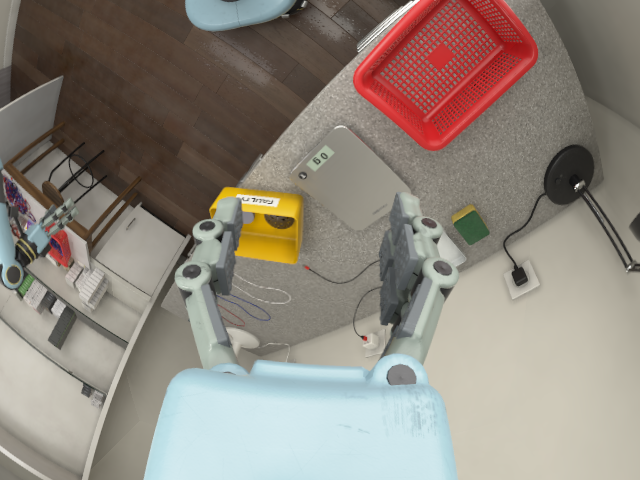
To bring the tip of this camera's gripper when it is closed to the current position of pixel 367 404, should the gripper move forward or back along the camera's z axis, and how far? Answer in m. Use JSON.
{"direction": "back", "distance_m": 0.097}

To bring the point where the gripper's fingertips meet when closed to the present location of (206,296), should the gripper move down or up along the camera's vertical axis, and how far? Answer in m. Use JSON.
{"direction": "down", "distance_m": 0.029}

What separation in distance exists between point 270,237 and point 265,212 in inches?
6.53

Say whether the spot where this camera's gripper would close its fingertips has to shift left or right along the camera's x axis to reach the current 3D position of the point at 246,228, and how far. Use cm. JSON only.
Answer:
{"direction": "left", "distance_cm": 19.3}

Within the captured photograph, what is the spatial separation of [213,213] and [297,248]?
20.9 centimetres

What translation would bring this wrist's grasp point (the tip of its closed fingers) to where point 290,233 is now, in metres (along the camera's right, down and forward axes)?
(-0.073, -0.007, 0.541)

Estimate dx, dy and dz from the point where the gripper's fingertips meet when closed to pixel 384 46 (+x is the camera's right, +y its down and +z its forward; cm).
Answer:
(9.5, -26.7, 15.9)

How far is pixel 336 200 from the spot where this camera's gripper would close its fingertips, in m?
0.442

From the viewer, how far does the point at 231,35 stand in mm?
1033

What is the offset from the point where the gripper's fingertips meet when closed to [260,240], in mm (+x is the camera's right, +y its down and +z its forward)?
(-154, 11, 544)

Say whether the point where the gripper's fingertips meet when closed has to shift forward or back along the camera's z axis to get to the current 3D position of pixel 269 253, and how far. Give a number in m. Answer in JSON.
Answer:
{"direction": "forward", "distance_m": 0.514}

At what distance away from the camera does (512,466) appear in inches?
11.64

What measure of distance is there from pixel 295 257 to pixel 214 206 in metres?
0.232

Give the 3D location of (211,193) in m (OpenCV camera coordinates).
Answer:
(-0.774, -0.332, 1.779)

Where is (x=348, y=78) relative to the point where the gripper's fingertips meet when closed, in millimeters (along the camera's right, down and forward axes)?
(53, -275, 265)

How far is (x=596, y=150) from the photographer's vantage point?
371mm

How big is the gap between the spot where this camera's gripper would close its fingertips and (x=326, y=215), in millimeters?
492

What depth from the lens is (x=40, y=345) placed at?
1044mm

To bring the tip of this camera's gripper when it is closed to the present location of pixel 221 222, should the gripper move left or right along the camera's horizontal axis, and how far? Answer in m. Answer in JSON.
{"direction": "left", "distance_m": 0.045}

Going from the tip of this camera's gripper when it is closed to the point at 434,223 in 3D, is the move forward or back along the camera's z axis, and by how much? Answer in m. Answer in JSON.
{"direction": "back", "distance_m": 0.032}
